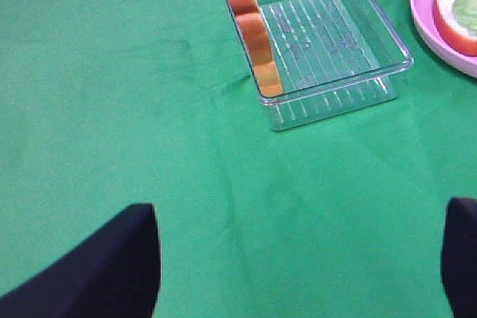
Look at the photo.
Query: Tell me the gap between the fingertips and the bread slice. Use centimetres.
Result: 40 cm
